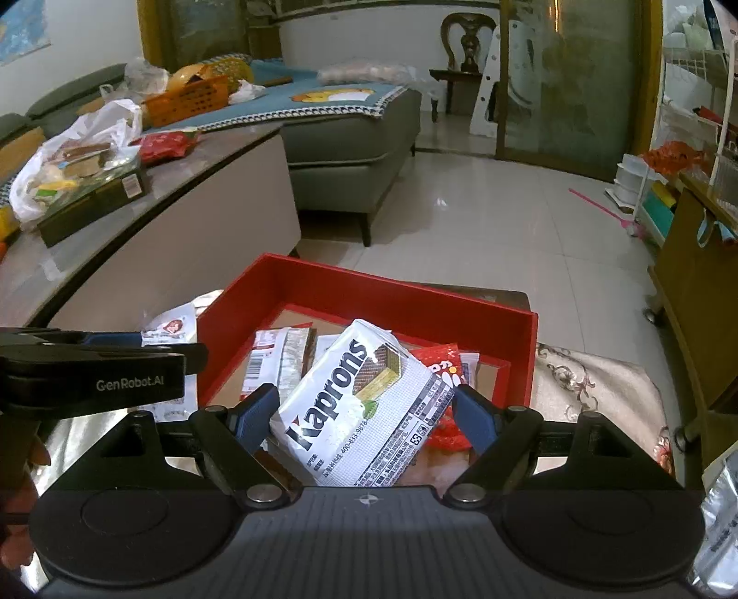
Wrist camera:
> Estimate the white barcode pack seen at x=367, y=404's real width, not how big it looks in the image.
[A] 0.053 m [B] 0.011 m [C] 0.024 m
A
> whats closer to the camera the red snack bag seen at x=442, y=358 or the white barcode pack seen at x=367, y=404
[A] the red snack bag [B] the white barcode pack
B
> Distance of the white plastic bag seen at x=116, y=123 from the lens?
[A] 0.539 m [B] 0.857 m
A
> Could you estimate how far the red box seen at x=424, y=317 is from the camera?
[A] 0.522 m [B] 0.326 m
B
> Measure how far the white barcode pack seen at x=367, y=404 and the white plastic bag seen at x=116, y=123 are from each other.
[A] 0.849 m [B] 1.519 m
A
